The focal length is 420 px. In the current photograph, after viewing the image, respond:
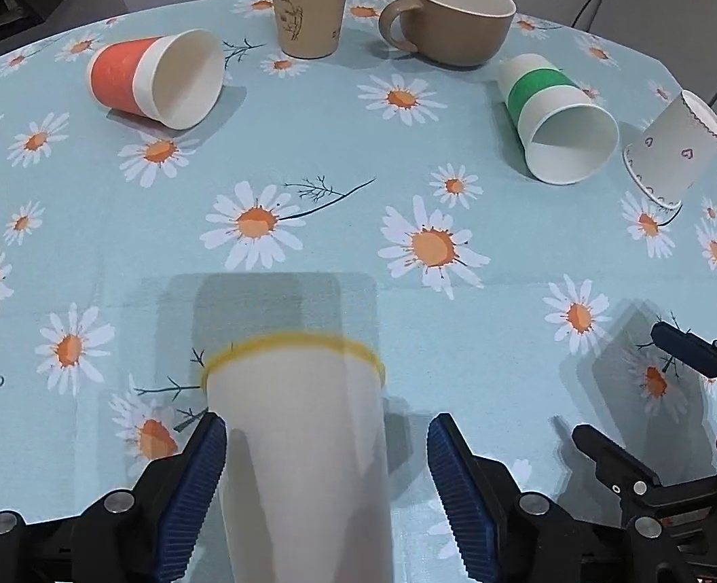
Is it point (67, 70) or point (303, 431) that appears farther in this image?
point (67, 70)

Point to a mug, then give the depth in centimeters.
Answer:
[453, 27], 27.8 centimeters

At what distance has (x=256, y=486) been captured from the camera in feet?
0.410

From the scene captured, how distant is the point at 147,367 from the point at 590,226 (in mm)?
299

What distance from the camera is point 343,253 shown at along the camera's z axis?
0.766 ft

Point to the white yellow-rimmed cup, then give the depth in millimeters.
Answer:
(305, 472), 128 millimeters

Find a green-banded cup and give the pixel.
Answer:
[557, 124]

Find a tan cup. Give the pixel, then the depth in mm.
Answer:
(308, 3), 259 mm

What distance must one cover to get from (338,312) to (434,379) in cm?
6.0

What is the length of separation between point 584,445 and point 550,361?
0.055 m

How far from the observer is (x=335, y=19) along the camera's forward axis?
284 mm

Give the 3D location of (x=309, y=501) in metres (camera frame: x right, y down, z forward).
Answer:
(-0.015, 0.069, 0.124)

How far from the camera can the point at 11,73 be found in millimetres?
300

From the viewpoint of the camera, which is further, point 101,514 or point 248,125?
point 248,125

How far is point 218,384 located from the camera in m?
0.143

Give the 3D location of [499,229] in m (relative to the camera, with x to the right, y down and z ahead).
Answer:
(0.090, -0.040, 0.254)

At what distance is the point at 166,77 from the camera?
226 millimetres

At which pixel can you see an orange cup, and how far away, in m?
[155,80], 0.212 m

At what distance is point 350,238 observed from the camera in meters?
0.238

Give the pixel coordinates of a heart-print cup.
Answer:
(674, 148)

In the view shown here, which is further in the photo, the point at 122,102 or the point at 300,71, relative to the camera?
the point at 300,71

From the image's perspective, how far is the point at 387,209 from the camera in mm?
250

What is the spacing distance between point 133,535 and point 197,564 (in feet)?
0.420
